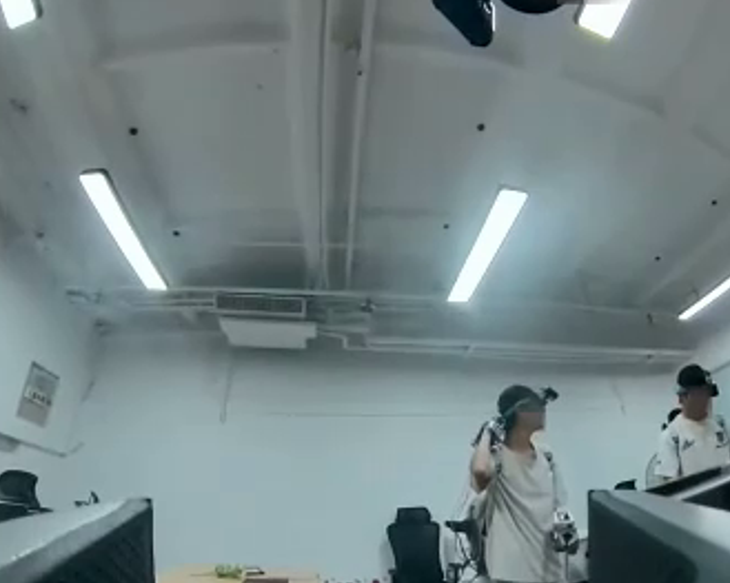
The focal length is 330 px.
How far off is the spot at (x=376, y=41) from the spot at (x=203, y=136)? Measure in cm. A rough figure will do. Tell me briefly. Between the spot at (x=203, y=136) and the spot at (x=376, y=41), the distance is 138 cm.
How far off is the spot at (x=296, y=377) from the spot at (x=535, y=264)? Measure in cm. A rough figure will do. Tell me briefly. Between the spot at (x=535, y=264) and the spot at (x=296, y=377), the distance is 312 cm.
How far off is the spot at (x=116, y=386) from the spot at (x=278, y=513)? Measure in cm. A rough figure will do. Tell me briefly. Between the spot at (x=278, y=513) and the spot at (x=116, y=386), the distance is 239 cm.
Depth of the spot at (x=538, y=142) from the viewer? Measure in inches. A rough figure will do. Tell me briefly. The spot at (x=538, y=142) is at a depth of 98 in.
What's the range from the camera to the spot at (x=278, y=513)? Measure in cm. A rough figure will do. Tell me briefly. Measured from the camera, the spot at (x=278, y=513) is 279 cm away.
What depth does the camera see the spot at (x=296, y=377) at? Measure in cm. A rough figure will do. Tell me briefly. The z-distance from the camera to the spot at (x=296, y=377) is 364 cm.
